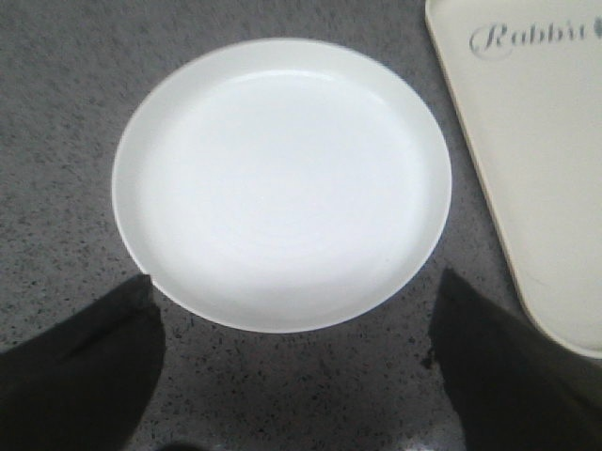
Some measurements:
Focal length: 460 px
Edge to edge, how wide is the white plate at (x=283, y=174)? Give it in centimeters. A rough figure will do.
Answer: 18 cm
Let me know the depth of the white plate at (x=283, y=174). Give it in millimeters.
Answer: 272 mm
